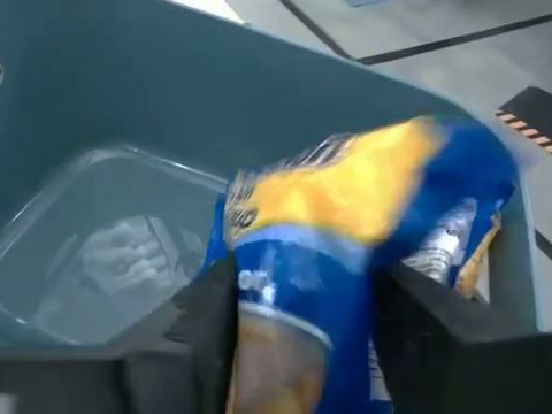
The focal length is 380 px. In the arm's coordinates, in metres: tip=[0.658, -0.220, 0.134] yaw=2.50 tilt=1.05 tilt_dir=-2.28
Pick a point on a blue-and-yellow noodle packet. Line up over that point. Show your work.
Blue-and-yellow noodle packet: pixel (354, 219)
Going straight down, the gripper lands at: (297, 272)
Offset right in the picture ≈ 0.007 m
Offset up in the picture ≈ -0.002 m
Picture right, in the arm's axes = (cos(yaw), sin(yaw)) = (cos(2.50), sin(2.50)) = (-0.801, 0.598)
Picture up, in the arm's axes = (-sin(yaw), cos(yaw)) = (-0.598, -0.801)
Move = offset right · picture right + offset up · picture up = 0.007 · (-0.801, 0.598) + (-0.002) · (-0.598, -0.801) = (-0.004, 0.006) m
Goal = tip + move = (0.658, -0.220) + (-0.004, 0.006) = (0.654, -0.214) m
Length of the move = √((-0.004)² + 0.006²) = 0.007 m
Lined up before the move (within 0.02 m)? 0.007 < 0.02, so yes
